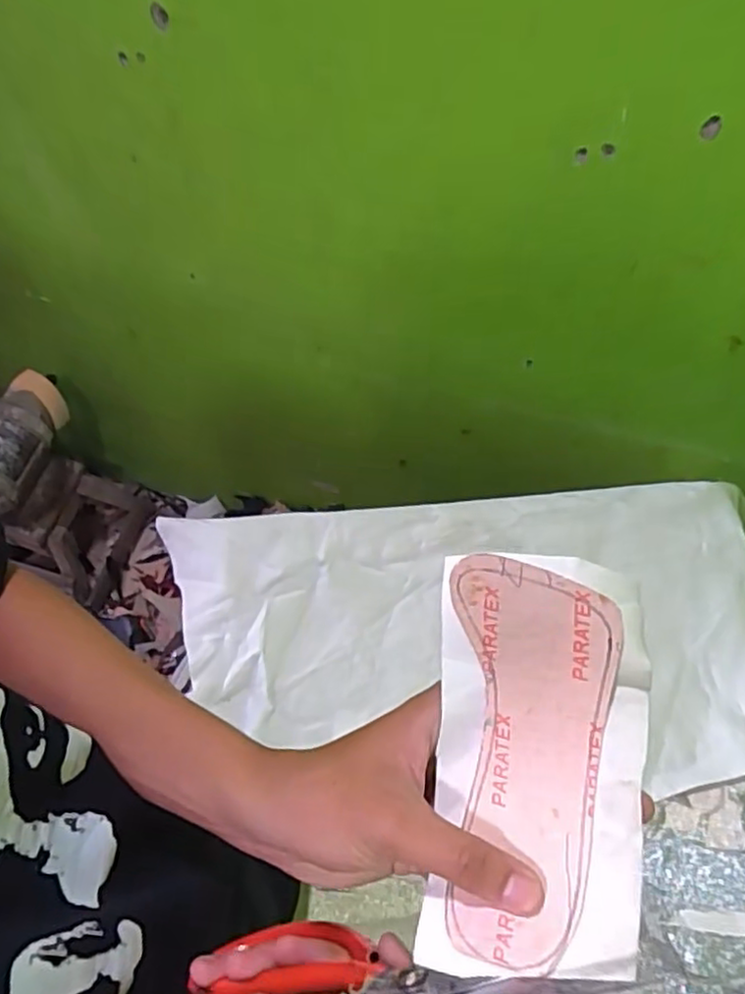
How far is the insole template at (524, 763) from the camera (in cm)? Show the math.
Edge pixels: (537, 565), (529, 971)
Real span ≈ 16.9 cm
Span in pixels = sqrt((537 - 529)^2 + (971 - 565)^2) = 406 px
Focal length ≈ 680 px
Depth = focal length * real span / span in pixels = 680 * 16.9 / 406 = 28.3 cm
